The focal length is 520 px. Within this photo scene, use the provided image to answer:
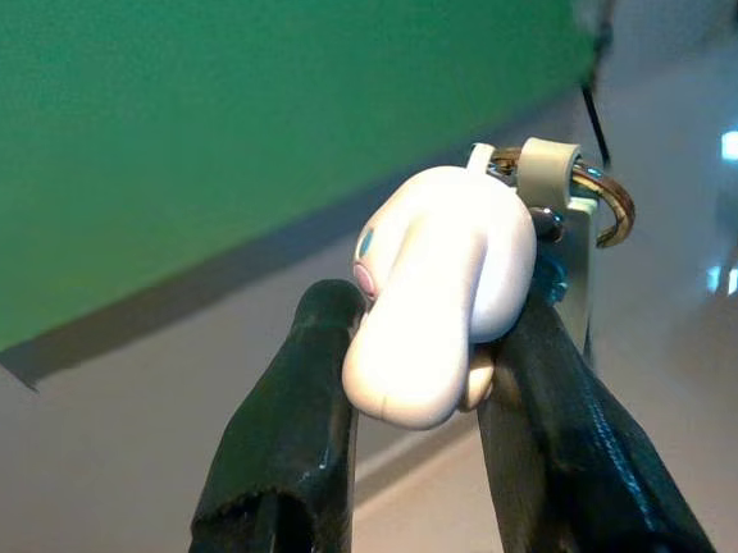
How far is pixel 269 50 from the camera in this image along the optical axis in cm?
34.0

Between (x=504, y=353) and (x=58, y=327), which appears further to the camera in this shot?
(x=58, y=327)

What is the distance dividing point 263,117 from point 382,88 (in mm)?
98

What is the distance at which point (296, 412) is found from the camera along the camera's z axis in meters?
0.071

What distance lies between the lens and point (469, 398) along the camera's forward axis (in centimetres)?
7.9

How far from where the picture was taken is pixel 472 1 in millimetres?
395

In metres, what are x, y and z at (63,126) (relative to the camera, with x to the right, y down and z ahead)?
(-0.181, -0.089, 0.306)

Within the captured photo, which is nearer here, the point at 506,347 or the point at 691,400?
the point at 506,347

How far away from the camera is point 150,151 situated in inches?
13.42

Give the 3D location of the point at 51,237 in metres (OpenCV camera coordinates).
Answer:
(-0.209, -0.026, 0.343)

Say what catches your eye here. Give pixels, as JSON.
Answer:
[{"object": "brass split ring", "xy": [616, 201]}]

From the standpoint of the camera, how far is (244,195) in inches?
15.68

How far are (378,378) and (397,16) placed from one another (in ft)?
1.205

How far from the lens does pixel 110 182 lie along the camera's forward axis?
1.116 ft

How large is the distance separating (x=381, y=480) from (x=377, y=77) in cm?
69.3

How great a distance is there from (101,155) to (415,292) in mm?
321

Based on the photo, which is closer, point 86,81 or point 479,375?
point 479,375

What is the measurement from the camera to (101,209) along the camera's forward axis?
1.142 ft
